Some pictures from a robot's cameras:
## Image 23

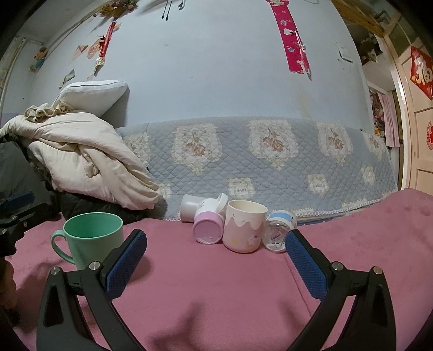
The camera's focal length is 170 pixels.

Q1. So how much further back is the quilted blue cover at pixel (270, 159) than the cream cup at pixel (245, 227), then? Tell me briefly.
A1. 27.8 cm, approximately.

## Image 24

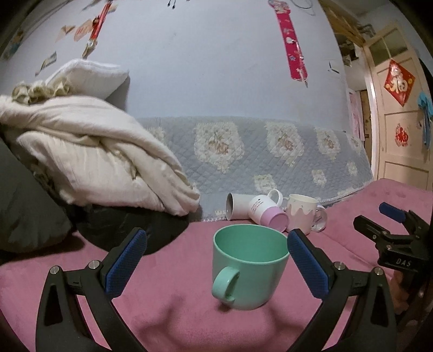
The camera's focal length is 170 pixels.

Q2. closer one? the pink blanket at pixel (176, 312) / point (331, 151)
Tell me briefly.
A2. The pink blanket at pixel (176, 312), it seems.

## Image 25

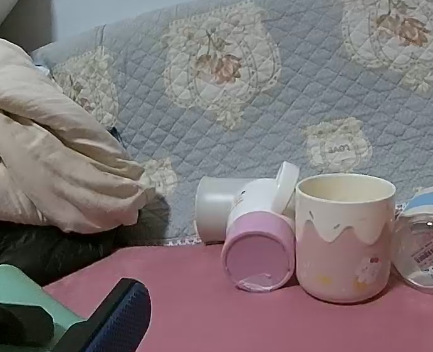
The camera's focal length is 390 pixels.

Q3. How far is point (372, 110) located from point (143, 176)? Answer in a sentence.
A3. It comes to 34.2 cm.

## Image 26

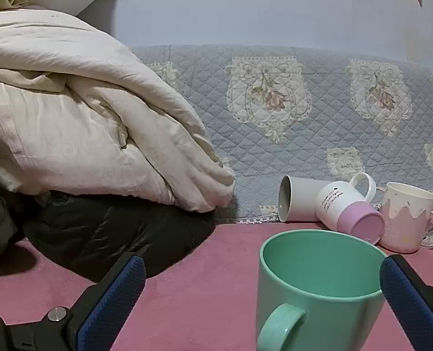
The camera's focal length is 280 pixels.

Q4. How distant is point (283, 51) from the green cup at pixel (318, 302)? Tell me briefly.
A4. approx 60.1 cm

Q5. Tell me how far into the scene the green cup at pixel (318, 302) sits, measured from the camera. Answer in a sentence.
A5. It's about 12.6 cm away.

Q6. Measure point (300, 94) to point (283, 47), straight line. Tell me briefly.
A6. roughly 12.9 cm

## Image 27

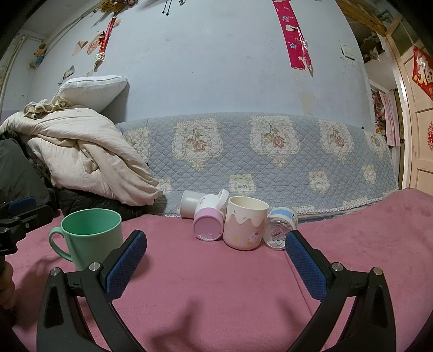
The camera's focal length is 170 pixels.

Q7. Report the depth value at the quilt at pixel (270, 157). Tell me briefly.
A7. Looks like 56.9 cm.

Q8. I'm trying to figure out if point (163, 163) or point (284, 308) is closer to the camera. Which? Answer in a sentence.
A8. Point (284, 308) is closer.

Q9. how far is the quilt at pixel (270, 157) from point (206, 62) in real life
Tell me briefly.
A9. roughly 53.8 cm

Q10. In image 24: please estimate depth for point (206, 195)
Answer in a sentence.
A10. Its depth is about 57.8 cm.

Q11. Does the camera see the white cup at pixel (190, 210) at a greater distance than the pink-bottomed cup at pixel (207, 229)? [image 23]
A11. yes

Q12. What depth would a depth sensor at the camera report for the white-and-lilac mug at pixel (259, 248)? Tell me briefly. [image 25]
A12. Depth: 32.2 cm.

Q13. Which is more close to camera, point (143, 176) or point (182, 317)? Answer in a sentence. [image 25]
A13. Point (182, 317) is nearer.

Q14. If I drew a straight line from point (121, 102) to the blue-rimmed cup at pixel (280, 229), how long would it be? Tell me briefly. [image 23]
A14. 92.4 cm

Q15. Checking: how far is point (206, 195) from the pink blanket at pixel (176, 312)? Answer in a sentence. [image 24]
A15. I get 44.0 cm.

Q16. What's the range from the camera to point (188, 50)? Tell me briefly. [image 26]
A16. Approximately 60.0 cm.

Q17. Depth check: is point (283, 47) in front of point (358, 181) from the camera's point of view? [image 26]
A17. no

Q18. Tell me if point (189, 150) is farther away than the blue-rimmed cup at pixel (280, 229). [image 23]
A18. yes

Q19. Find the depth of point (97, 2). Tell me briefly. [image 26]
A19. Approximately 62.1 cm.

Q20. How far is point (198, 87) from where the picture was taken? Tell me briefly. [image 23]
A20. Roughly 67.5 cm.

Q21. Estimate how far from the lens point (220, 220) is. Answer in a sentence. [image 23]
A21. The camera is 34.3 cm from point (220, 220).

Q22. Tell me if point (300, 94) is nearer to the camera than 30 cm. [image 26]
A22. no

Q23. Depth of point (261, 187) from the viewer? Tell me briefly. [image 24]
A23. Around 61.4 cm.

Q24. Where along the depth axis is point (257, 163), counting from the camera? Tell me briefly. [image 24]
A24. 63.4 cm, roughly.

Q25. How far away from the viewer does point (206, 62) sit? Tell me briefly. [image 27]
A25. About 63.7 cm.

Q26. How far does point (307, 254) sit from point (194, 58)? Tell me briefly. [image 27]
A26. Straight line: 86.6 cm.

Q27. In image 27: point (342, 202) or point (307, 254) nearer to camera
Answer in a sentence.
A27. Point (307, 254) sits closer.

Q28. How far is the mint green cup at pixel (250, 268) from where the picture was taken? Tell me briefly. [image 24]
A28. Somewhere near 13.7 cm.

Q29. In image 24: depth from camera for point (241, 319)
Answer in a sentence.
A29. That's 14.3 cm.

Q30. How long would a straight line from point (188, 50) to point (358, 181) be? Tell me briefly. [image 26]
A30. About 46.5 cm apart.

